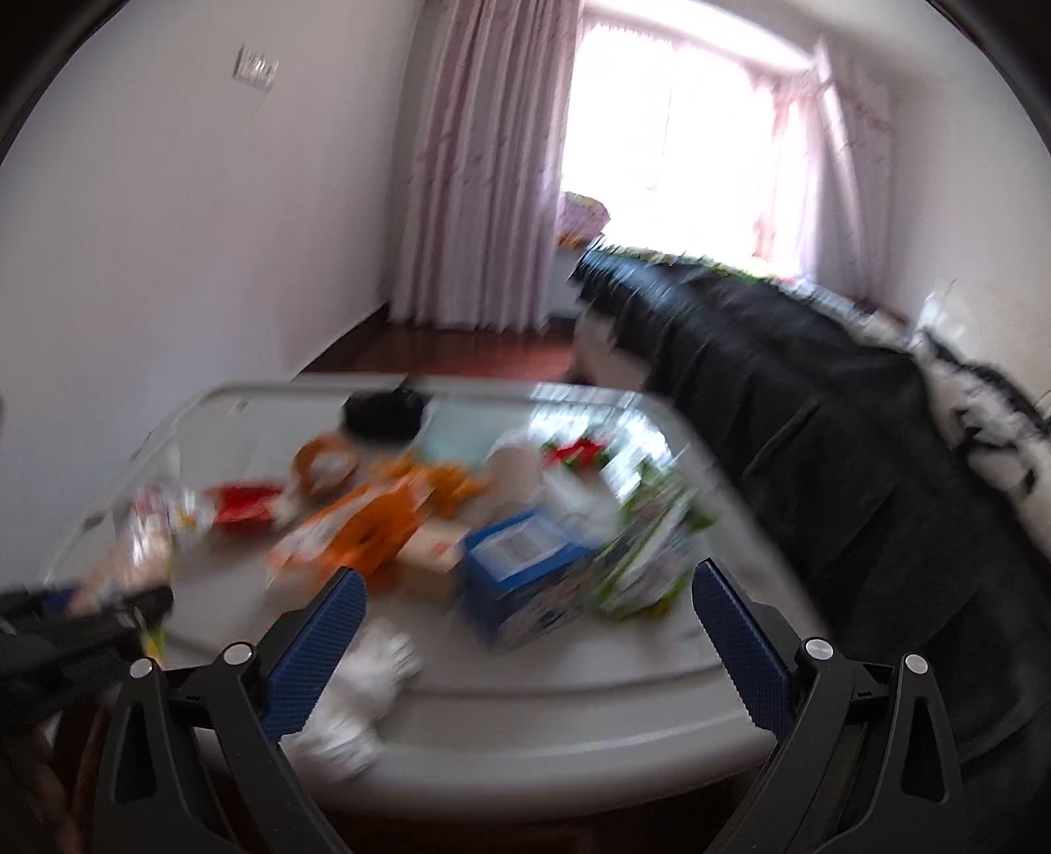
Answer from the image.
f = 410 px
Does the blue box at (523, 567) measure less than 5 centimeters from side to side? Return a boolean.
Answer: false
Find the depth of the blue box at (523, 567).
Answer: 8.0 inches
